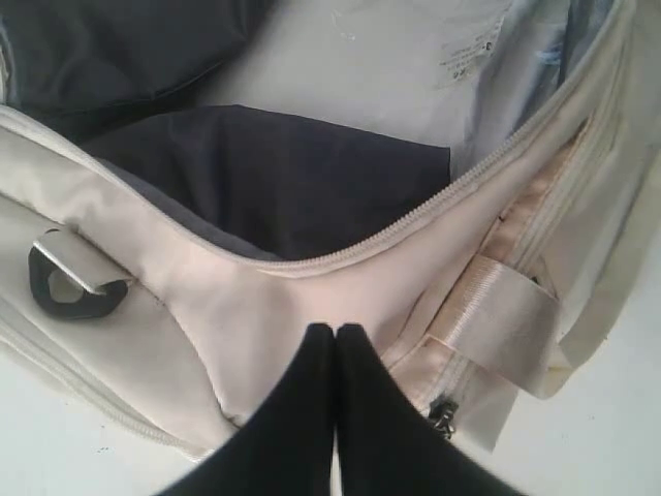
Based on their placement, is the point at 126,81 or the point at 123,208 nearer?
the point at 123,208

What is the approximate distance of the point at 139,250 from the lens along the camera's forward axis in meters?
0.206

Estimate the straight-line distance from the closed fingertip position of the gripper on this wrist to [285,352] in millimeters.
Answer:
61

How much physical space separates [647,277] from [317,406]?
301 mm

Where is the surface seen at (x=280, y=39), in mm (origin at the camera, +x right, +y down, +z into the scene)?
(-32, -125, 345)

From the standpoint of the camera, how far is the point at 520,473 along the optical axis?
0.298 metres

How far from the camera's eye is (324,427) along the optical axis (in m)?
0.078

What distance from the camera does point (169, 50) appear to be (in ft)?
1.033

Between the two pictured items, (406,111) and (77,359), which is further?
(406,111)

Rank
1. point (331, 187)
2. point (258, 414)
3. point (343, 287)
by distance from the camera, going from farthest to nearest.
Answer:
point (331, 187), point (343, 287), point (258, 414)

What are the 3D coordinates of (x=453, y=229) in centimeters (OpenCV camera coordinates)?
(4.3, 0.2, 17.2)

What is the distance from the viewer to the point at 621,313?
30.8 centimetres

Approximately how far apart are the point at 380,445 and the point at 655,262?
0.309 meters

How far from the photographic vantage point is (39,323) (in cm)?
20.2

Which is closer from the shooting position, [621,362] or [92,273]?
[92,273]

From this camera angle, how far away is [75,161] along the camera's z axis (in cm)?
21.9

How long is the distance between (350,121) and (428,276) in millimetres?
166

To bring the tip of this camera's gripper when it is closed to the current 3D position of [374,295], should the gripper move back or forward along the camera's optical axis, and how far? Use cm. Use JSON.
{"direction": "forward", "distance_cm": 5.4}

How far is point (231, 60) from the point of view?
34.9 centimetres

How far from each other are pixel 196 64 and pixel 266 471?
0.302m

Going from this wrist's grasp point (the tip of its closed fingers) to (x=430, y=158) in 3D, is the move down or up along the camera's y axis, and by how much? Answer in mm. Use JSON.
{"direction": "up", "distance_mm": 63}

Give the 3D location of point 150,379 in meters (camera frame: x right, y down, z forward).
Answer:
(-0.064, 0.056, 0.185)

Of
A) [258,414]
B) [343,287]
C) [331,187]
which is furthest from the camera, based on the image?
[331,187]

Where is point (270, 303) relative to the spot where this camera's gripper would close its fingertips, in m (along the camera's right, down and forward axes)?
(-0.022, -0.004, 0.060)

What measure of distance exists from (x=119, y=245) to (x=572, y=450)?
0.888 feet

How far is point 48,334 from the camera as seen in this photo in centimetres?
20.0

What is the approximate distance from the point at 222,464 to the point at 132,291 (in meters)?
0.157
